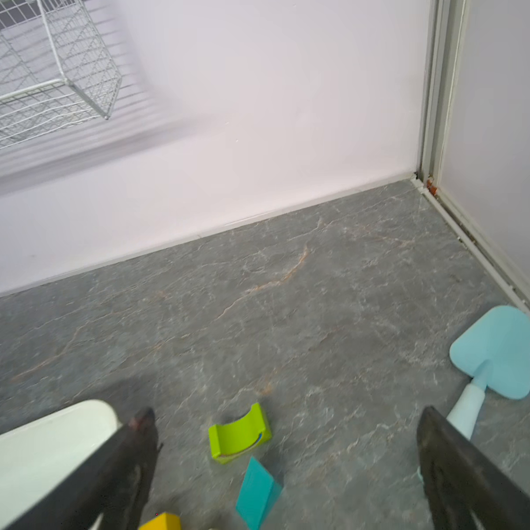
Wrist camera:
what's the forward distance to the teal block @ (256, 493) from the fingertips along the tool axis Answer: That'd be 8.9 centimeters.
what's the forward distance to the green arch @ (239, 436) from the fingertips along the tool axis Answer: That'd be 14.0 centimeters.
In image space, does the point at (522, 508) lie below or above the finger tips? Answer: The point at (522, 508) appears below the finger tips in the image.
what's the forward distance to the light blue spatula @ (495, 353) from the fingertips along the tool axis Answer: That'd be 18.0 centimeters.
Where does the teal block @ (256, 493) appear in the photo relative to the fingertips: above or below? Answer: The teal block @ (256, 493) appears below the fingertips in the photo.
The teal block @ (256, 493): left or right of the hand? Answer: That's left.
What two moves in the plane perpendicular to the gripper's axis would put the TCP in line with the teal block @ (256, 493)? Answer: Aligning the claw with the teal block @ (256, 493) in the gripper's own frame takes 2.6 centimeters left and 21.0 centimeters down.
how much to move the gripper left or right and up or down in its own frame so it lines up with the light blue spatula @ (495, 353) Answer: The gripper should go 22.3 centimeters right and 13.9 centimeters down.
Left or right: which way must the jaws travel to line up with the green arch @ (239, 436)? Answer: Left.
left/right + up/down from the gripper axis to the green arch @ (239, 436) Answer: The alignment correction needed for the green arch @ (239, 436) in the gripper's frame is 4.9 centimeters left and 21.1 centimeters down.
